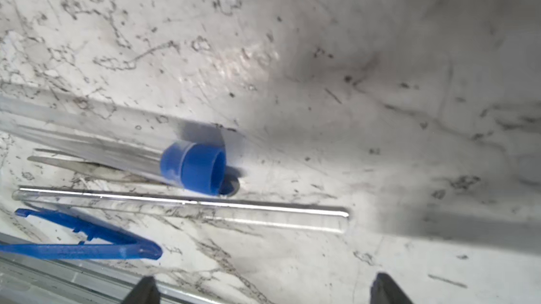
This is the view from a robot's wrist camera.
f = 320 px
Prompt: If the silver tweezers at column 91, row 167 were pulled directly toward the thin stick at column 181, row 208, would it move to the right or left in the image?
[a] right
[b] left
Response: [a]

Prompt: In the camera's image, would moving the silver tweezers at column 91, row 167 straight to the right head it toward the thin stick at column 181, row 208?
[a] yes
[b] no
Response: [a]

